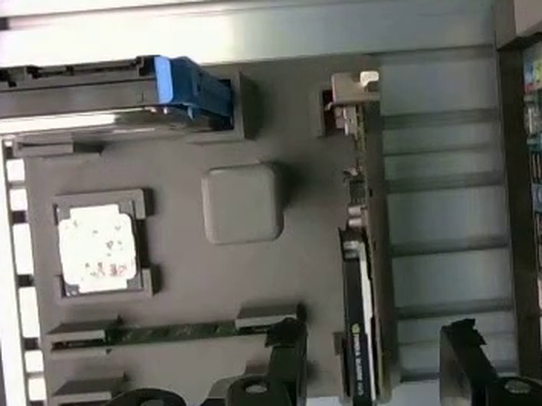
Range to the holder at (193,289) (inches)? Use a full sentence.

The z-distance from the camera to the holder at (193,289) is 14.9 inches.

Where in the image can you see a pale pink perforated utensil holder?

I can't spot any pale pink perforated utensil holder.

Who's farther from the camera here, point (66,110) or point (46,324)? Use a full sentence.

Looking at point (66,110) and point (46,324), the one further back is point (46,324).

